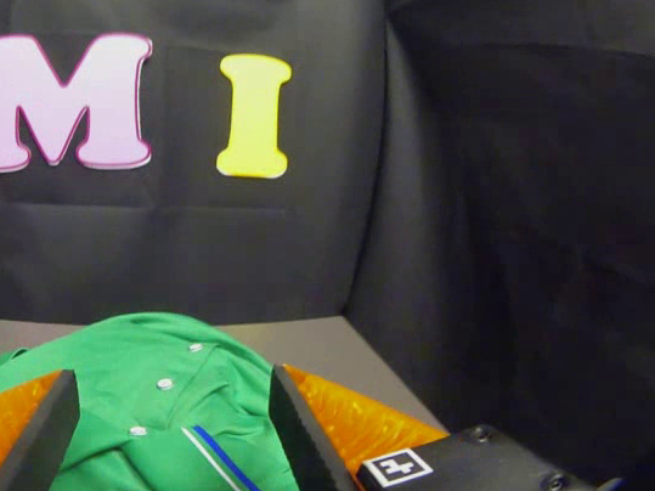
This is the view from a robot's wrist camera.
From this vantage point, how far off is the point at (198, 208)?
31.7 inches.
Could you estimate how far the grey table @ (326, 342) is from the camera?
15.2 inches.
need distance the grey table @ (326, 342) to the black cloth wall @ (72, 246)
23.3 inches.
